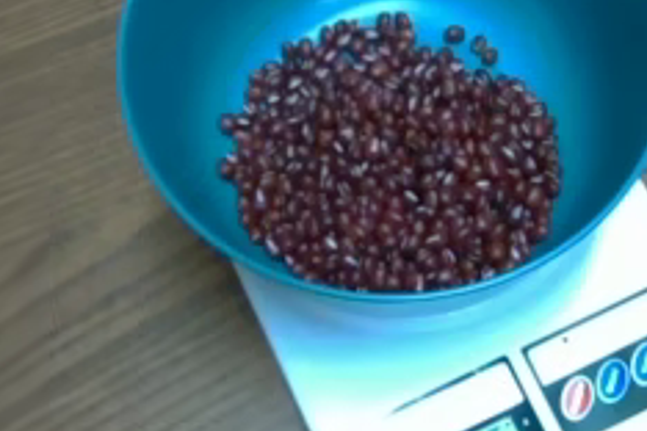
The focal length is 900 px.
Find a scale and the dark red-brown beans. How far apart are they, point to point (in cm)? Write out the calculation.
Scale: at (324, 371), depth: about 32.1 cm
Dark red-brown beans: at (394, 153), depth: about 31.3 cm
Difference in the image plane: about 8.0 cm
Depth difference = 32.1 - 31.3 = 0.8 cm
Distance = sqrt(difference in the image plane^2 + depth difference^2) = sqrt(8.0^2 + 0.8^2) = 8.0 cm
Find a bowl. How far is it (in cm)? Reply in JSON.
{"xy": [612, 29], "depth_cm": 30.2}
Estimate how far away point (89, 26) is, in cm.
39.5
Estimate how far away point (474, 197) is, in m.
0.306
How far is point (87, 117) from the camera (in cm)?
38.1
